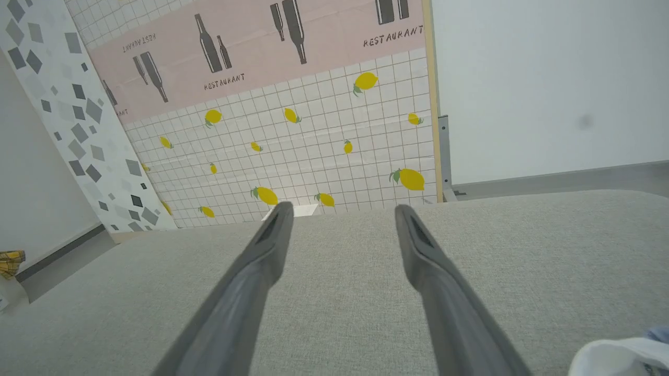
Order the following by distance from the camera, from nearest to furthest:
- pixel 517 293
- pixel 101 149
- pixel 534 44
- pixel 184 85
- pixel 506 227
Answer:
pixel 517 293 → pixel 506 227 → pixel 534 44 → pixel 184 85 → pixel 101 149

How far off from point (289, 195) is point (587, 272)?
0.934m

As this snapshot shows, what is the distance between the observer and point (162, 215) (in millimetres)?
1290

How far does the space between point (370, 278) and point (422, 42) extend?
730mm

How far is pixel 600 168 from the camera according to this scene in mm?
946

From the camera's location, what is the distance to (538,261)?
0.870 feet

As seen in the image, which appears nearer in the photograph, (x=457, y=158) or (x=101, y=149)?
(x=457, y=158)

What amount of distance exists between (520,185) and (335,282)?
106.5cm

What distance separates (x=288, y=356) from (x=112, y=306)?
0.300 meters

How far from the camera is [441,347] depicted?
0.064m

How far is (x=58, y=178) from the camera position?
149.0 cm

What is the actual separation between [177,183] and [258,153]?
46.2 cm

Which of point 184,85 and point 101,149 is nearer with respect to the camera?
point 184,85

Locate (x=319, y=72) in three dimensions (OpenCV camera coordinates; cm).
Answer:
(-4.7, -37.3, 84.4)

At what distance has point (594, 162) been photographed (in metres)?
0.941

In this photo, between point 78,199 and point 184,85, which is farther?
point 78,199

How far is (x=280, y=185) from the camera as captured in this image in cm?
105.8

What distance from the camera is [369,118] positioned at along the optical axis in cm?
86.9

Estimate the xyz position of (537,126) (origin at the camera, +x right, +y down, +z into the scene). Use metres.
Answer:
(0.753, -0.221, 0.935)

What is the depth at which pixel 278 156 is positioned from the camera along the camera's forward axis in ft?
3.293

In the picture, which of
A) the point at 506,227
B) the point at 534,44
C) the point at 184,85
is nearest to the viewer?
the point at 506,227

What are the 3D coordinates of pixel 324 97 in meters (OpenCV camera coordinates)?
(-0.031, -0.301, 0.872)

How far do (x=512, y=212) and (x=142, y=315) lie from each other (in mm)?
516
